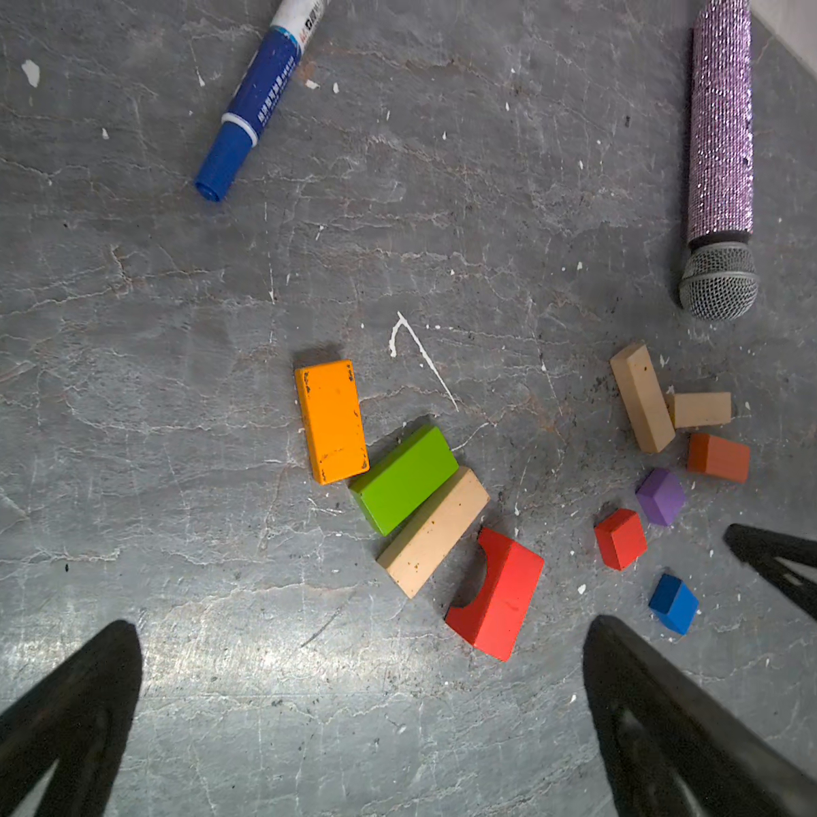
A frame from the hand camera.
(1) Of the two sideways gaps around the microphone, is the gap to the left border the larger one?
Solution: yes
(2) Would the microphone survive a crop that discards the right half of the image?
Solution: no
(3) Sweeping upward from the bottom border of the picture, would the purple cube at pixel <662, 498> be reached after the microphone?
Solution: no
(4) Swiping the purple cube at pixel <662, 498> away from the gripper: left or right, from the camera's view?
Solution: right
